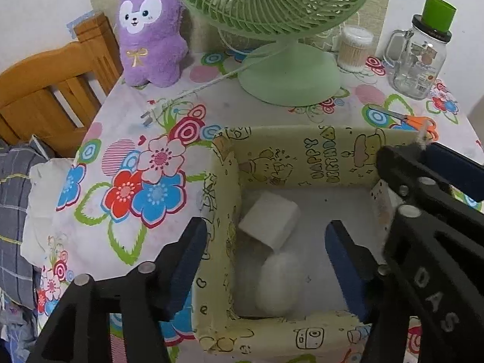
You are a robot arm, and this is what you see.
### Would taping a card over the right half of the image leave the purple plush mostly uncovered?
Yes

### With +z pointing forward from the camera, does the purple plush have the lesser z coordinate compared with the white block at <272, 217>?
No

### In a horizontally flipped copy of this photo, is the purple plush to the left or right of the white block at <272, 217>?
Right

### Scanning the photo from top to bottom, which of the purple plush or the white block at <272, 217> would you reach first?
The purple plush

